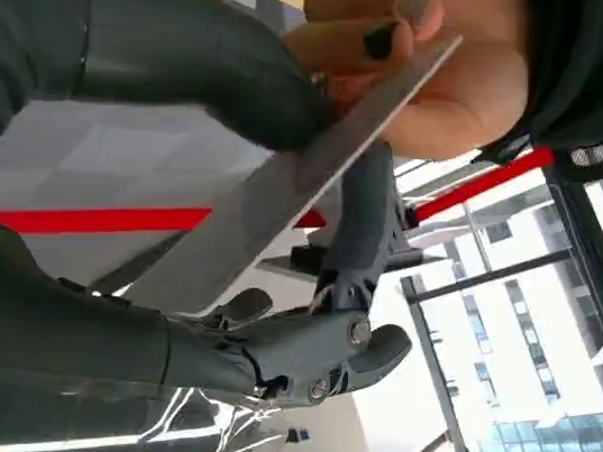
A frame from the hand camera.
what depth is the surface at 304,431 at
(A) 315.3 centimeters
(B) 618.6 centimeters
(A) 315.3 centimeters
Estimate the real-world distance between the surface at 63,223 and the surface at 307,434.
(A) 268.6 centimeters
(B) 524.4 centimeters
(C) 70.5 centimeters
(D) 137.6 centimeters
(A) 268.6 centimeters
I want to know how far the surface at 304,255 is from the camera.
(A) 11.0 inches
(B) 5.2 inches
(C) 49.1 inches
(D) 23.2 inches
(C) 49.1 inches
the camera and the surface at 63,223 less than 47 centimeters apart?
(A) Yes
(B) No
(B) No
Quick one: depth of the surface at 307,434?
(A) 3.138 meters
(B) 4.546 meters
(A) 3.138 meters
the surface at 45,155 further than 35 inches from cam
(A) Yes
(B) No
(A) Yes
